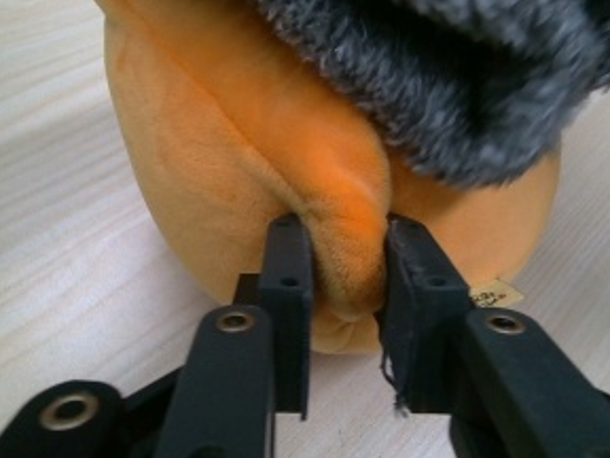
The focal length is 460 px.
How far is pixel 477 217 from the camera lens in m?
0.114

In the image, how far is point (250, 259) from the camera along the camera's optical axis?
0.354 ft

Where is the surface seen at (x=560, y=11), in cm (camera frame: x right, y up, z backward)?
(4.3, 3.7, -7.7)

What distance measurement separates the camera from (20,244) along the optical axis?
169 mm

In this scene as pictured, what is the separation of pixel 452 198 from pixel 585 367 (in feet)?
0.398

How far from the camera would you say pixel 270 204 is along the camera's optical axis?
10.0 cm

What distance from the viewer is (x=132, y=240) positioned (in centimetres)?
17.7

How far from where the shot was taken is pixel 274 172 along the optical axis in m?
0.096

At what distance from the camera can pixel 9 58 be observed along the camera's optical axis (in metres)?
0.219

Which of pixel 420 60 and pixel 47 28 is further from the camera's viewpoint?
pixel 47 28

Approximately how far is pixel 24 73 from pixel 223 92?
15.9 cm

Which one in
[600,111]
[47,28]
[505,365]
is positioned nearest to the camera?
[505,365]

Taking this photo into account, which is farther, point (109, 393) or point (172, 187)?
point (172, 187)

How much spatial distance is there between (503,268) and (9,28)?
0.255 meters

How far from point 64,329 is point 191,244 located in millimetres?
75

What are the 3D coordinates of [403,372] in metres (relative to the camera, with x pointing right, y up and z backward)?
(0.017, -0.024, -0.077)

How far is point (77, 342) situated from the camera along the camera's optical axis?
0.154 meters
